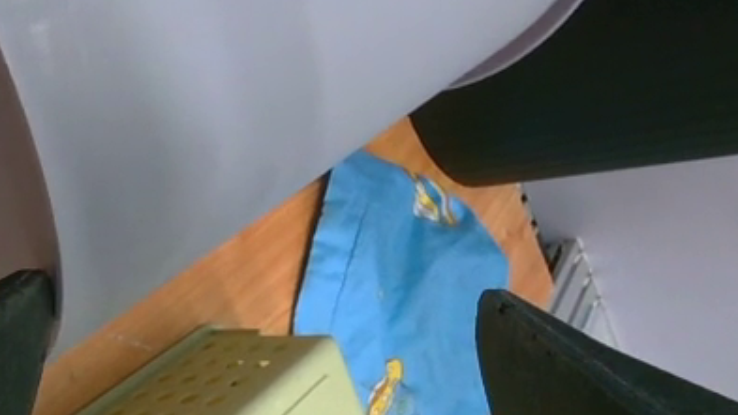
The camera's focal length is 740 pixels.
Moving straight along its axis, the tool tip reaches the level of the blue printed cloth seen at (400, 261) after 203 mm.
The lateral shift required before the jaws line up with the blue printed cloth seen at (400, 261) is 86 mm to the right.
